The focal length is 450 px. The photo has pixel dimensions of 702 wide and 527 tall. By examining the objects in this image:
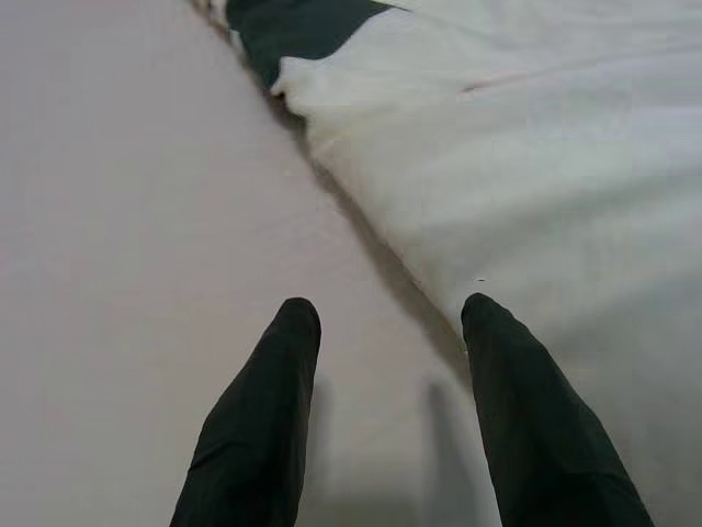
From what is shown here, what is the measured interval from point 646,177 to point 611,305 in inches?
2.21

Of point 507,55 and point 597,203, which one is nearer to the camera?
point 597,203

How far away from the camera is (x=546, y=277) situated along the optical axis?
0.501 ft

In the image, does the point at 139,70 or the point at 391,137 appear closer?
the point at 391,137

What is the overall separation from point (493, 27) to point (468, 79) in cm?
6.9

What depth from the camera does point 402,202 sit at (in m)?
0.19

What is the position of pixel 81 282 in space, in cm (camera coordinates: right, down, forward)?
(-13.6, 1.0, 22.2)

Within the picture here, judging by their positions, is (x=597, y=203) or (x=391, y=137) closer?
(x=597, y=203)

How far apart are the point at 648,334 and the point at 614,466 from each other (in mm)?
86

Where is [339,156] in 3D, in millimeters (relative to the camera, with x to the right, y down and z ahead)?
(-8, -55, 233)

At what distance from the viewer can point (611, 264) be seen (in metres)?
0.15

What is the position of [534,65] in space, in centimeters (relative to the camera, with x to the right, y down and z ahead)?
(9.7, -10.7, 24.2)

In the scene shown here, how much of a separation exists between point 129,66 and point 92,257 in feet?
0.73

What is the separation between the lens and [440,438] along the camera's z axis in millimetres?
162

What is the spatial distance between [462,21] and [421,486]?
27.1 centimetres

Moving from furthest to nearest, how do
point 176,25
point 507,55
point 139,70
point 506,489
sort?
point 176,25 > point 139,70 > point 507,55 > point 506,489

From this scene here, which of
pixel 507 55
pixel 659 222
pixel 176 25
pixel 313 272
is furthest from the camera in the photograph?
pixel 176 25

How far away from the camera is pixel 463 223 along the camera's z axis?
6.77 inches

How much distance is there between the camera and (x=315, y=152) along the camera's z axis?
0.25 meters

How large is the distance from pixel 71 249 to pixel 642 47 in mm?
324

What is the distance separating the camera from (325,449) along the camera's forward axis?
163 millimetres

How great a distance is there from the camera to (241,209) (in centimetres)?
24.6

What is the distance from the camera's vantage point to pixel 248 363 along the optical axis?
3.10 inches
